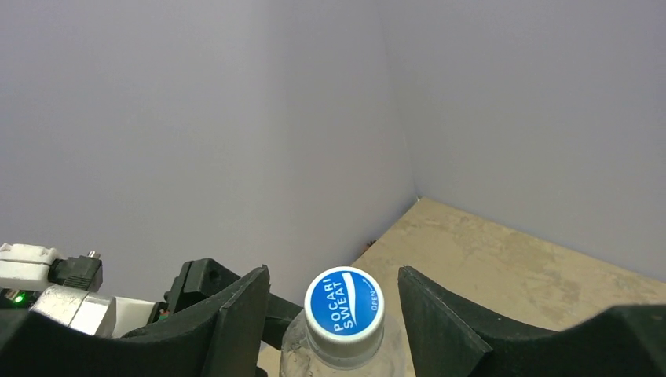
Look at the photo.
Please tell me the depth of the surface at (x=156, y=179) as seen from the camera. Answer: The depth is 56.0 cm.
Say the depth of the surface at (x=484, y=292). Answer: It's about 70.5 cm away.
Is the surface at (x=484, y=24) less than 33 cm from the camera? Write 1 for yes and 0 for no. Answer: 0
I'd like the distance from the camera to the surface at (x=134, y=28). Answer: 48.3 cm or so.
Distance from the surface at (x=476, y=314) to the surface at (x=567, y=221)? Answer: approx 74.5 cm
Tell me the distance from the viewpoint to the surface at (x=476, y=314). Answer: I'd say 8.5 cm.
